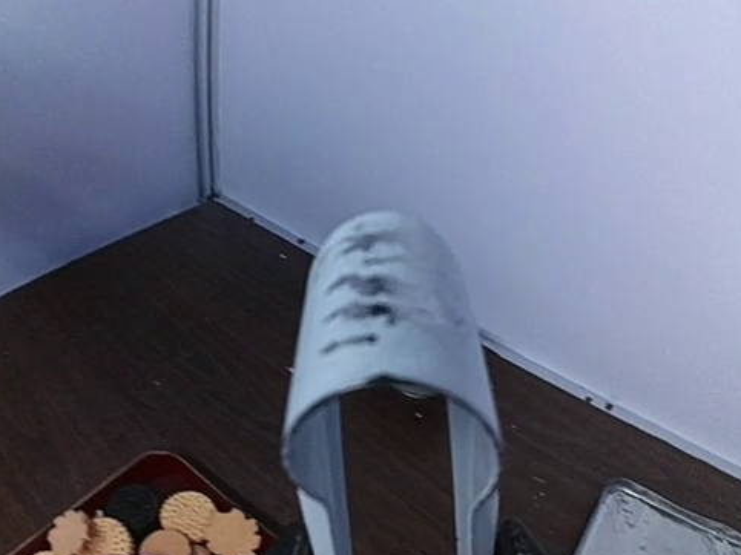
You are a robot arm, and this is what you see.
Q1. From the camera's viewpoint, is the red rectangular tray at (163,471) to the left of the gripper? Format: JSON
A1. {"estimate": true}

Q2. Would the fingertips overshoot the red rectangular tray at (163,471) if the gripper advanced 100 millimetres? Format: JSON
A2. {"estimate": false}

